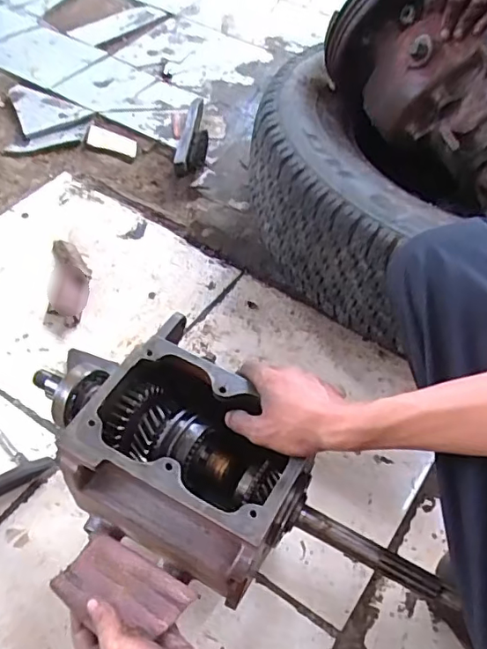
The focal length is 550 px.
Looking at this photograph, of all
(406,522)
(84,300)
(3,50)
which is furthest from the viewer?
(3,50)

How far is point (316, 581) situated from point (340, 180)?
1.664 feet

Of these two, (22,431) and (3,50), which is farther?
(3,50)

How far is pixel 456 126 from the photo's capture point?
0.80 metres

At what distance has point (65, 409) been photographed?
0.58m

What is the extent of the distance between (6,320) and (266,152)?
0.45 metres

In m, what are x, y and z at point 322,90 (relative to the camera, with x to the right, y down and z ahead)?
(0.130, -0.381, 0.968)

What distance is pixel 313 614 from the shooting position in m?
0.60

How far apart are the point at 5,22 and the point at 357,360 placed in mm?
1136

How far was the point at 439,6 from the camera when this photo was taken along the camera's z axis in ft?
2.60

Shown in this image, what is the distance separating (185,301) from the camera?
877mm

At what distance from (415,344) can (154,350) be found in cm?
25.2

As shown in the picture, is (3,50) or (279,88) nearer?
(279,88)

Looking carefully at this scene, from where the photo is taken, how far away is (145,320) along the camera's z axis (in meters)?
0.85

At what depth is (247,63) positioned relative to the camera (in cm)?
131.3

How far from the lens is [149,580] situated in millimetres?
429

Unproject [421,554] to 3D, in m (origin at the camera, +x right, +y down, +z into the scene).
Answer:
(0.220, 0.285, 0.653)

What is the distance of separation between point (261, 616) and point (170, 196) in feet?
2.34

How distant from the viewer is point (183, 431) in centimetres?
51.9

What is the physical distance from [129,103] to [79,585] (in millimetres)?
1006

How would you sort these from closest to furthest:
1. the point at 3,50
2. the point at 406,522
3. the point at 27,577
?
the point at 27,577
the point at 406,522
the point at 3,50

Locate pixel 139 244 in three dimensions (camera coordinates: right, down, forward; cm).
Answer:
(-17.5, -13.1, 94.1)

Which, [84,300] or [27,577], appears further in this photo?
[84,300]
